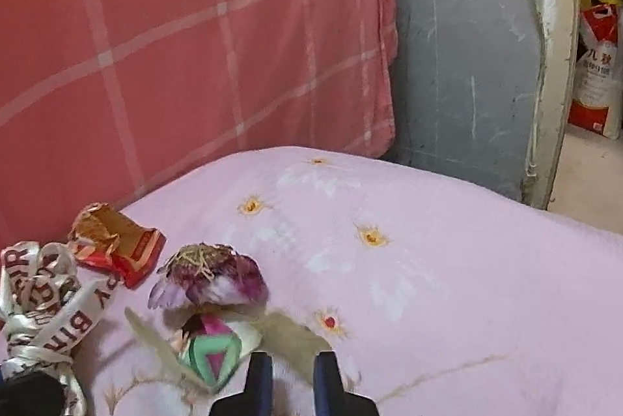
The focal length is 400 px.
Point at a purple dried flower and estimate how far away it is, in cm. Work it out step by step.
Pixel: (201, 274)
Edge pixels: (161, 278), (260, 272)
Apparent size = sqrt((260 - 161)^2 + (278 - 272)^2) = 99 px
Actual size: about 3.9 cm
Distance = focal length * actual size / apparent size = 400 * 3.9 / 99 = 15.8 cm
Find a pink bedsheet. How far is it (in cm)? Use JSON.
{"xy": [60, 35], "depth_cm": 17.3}
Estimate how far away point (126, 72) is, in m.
0.221
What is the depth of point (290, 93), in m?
0.356
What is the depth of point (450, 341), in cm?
14.1
